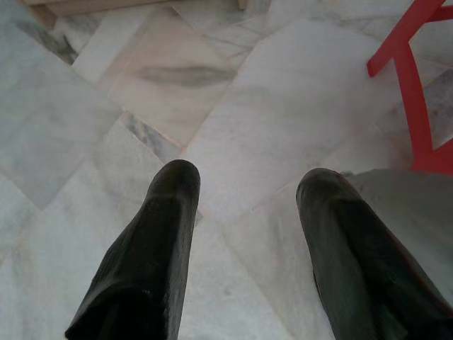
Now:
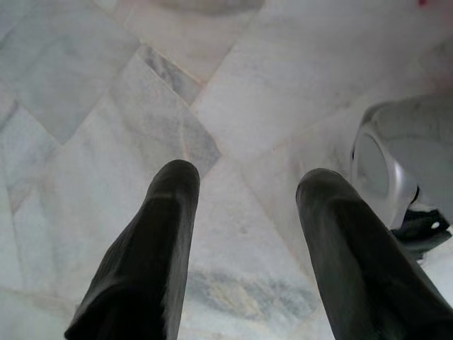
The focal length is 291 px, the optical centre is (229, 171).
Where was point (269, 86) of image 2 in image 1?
[245, 148]
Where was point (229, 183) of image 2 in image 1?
[211, 244]
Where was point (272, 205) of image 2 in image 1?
[254, 265]
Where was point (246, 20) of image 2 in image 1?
[221, 90]
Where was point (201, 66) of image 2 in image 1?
[180, 132]
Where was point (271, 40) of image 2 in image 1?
[245, 107]
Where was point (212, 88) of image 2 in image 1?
[192, 151]
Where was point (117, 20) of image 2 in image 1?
[101, 90]
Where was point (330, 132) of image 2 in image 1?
hidden
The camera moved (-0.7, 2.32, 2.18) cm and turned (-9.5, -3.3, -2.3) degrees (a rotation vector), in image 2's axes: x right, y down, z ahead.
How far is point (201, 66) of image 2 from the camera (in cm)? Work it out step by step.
Match in image 1: (180, 132)
Lens distortion: small
Corrected for the turn = (180, 132) rotated by (9.5, 3.3, 2.3) degrees = (198, 80)
Parallax in y = 80 - 66 = 14 px
Pixels from centre = 80 - 171 = -91 px
Depth = (focal length * move down - pixels from centre * move ahead) / parallax = (291 * 2.32 - (-91) * 2.18) / 14 = (675.12 - (-198.38)) / 14 = 873.5 / 14 = 62.4 cm
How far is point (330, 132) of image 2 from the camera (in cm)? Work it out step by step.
Match in image 1: hidden, so can't triangulate
Depth by eye: about 55.9 cm
